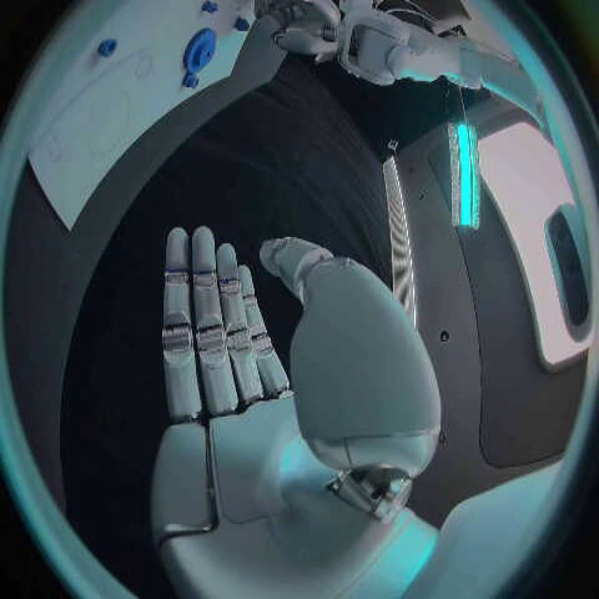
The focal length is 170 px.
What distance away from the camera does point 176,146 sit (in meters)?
0.257

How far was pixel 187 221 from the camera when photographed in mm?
266

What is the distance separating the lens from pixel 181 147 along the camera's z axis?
264 millimetres

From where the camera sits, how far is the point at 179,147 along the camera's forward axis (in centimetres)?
26.0

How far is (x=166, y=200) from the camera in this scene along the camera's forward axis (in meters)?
0.243
